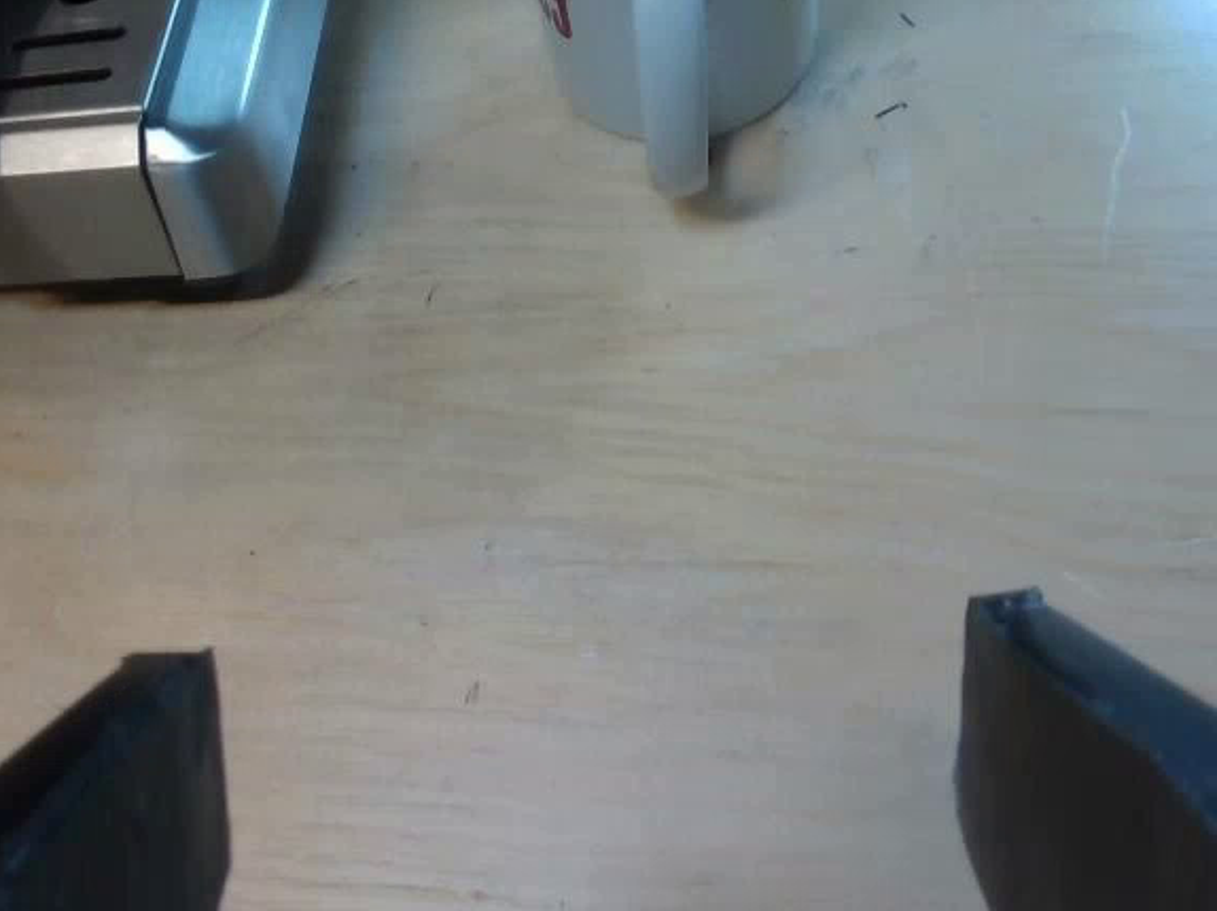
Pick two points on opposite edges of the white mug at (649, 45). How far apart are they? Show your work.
Physical size ≈ 7.4 cm
Edge pixels: (552, 45), (813, 45)
Size in the image = 813 − 552 = 261 px
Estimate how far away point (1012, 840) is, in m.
0.100
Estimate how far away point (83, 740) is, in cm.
8.8
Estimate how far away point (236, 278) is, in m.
0.376
